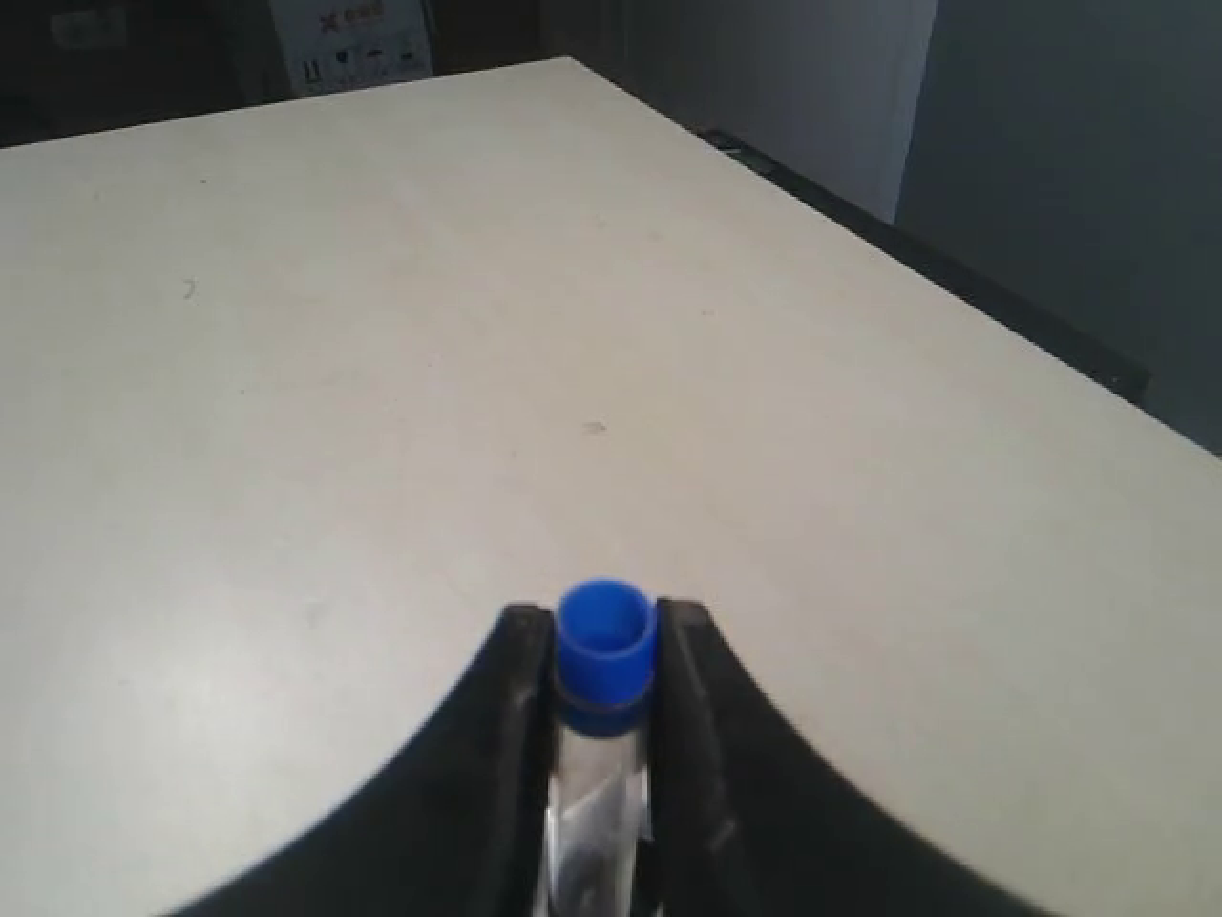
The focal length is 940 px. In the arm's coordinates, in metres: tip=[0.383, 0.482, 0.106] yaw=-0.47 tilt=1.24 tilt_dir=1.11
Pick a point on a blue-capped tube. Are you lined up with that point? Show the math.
Blue-capped tube: at (606, 658)
Going straight down, the gripper lands at: (604, 669)
Offset right in the image ≈ 0.000 m
Offset up in the image ≈ -0.008 m
Image right, in the arm's axes = (cos(yaw), sin(yaw)) = (cos(-0.47), sin(-0.47)) = (0.892, -0.453)
Image up, in the arm's axes = (-sin(yaw), cos(yaw)) = (0.453, 0.892)
Move = offset right × image right + offset up × image up = 0.000 × (0.892, -0.453) + (-0.008) × (0.453, 0.892) = (-0.004, -0.007) m
Goal = tip + move = (0.383, 0.482) + (-0.004, -0.007) = (0.379, 0.475) m
Length of the move = √((-0.004)² + (-0.007)²) = 0.008 m
Lined up (within 0.02 m)? 0.008 < 0.02, so yes
